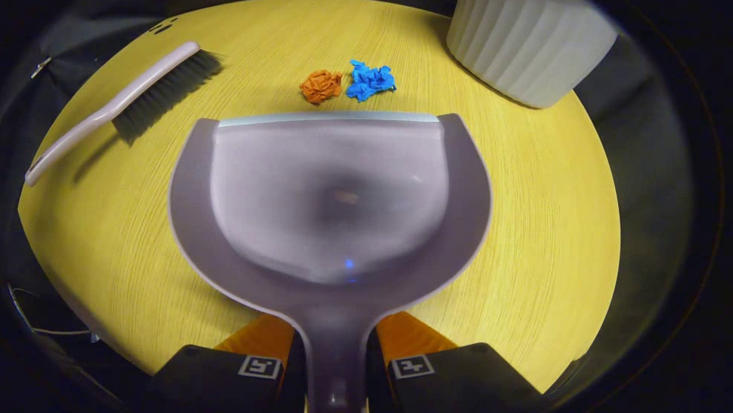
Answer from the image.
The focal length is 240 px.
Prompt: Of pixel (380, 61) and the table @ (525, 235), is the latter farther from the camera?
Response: Nope.

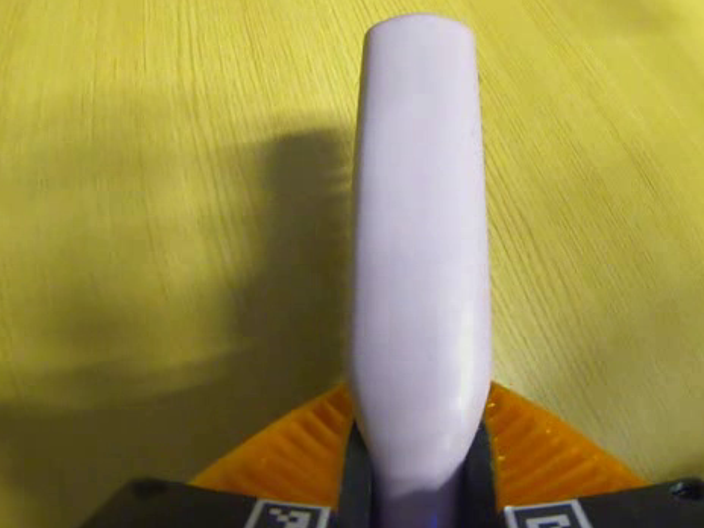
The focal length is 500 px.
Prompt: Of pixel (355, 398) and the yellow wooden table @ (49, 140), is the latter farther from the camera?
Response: Yep.

